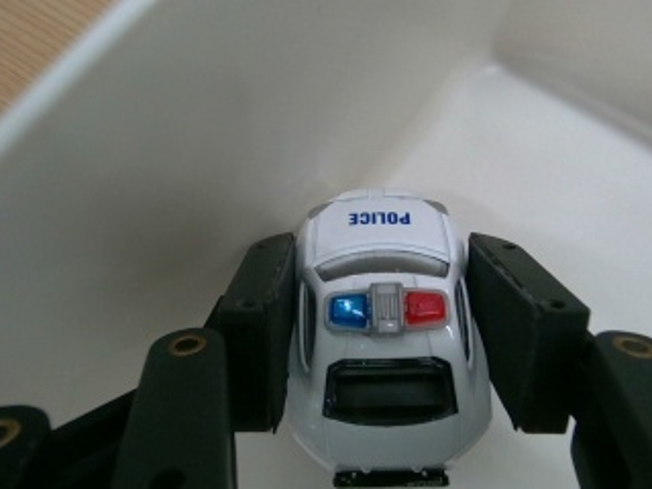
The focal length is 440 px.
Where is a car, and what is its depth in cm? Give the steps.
Position in the image: (388, 382)
Endpoints: (294, 333), (477, 333)
Size in the image = 477 - 294 = 183 px
Real size ~ 3.7 cm
Distance from the camera = focal length * real size / size in the image = 440 * 3.7 / 183 = 8.9 cm
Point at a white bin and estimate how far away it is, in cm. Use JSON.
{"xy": [571, 117], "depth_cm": 14.1}
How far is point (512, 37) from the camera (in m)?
0.138
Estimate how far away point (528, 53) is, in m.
0.140
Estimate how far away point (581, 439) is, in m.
0.071
